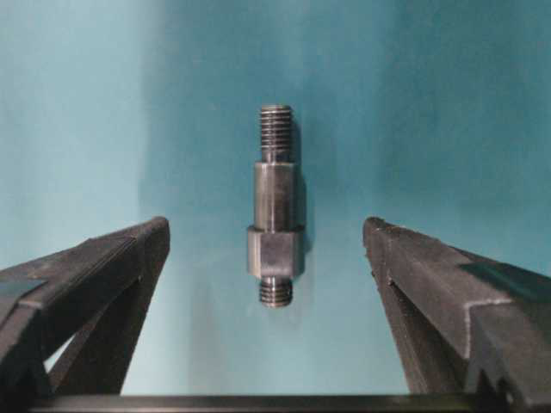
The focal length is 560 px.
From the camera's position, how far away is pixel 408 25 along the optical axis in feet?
0.595

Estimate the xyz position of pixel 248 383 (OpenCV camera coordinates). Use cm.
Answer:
(-0.9, 6.3, 21.0)

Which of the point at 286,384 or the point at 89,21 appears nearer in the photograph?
the point at 89,21

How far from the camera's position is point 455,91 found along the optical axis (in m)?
0.187

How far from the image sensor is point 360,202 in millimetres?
195

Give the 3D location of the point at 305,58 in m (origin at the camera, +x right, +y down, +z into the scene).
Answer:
(0.011, -0.051, 0.183)

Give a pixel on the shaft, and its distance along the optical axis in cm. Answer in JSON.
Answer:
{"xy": [276, 204], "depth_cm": 18.2}

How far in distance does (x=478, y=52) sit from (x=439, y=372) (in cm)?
11.5

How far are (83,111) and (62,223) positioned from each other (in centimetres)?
4.0

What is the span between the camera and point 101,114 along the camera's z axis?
0.608 feet

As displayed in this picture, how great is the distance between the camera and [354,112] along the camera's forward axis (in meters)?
0.188

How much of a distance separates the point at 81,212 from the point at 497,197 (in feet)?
0.476

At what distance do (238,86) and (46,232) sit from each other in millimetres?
84

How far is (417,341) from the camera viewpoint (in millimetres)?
123

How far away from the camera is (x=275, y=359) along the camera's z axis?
8.19 inches

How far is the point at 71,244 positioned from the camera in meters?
0.196
